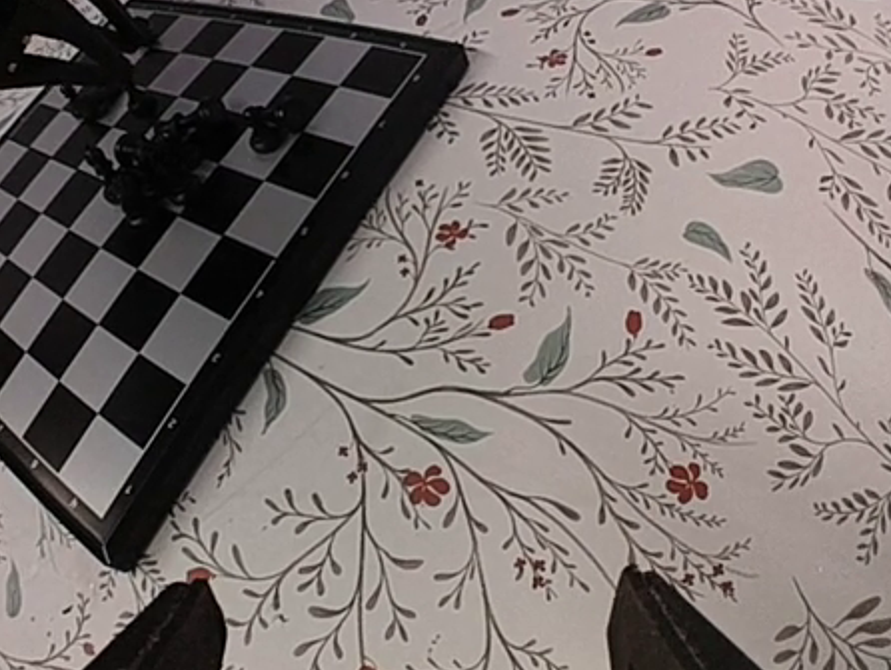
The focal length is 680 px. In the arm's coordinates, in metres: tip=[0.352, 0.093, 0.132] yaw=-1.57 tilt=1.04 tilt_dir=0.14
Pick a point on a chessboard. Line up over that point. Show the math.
Chessboard: at (104, 341)
Where the gripper would land: (501, 637)
Offset right in the image ≈ -0.163 m
Offset up in the image ≈ 0.122 m
Image right, in the arm's axes = (cos(yaw), sin(yaw)) = (cos(-1.57), sin(-1.57)) = (0.001, -1.000)
Image up, in the arm's axes = (-sin(yaw), cos(yaw)) = (1.000, 0.001)
Move = offset right × image right + offset up × image up = -0.163 × (0.001, -1.000) + 0.122 × (1.000, 0.001) = (0.122, 0.163) m
Target = tip + move = (0.352, 0.093) + (0.122, 0.163) = (0.474, 0.256) m
Length of the move = √(0.122² + 0.163²) = 0.204 m
Already lined up (within 0.02 m)? 0.204 ≥ 0.02, so no
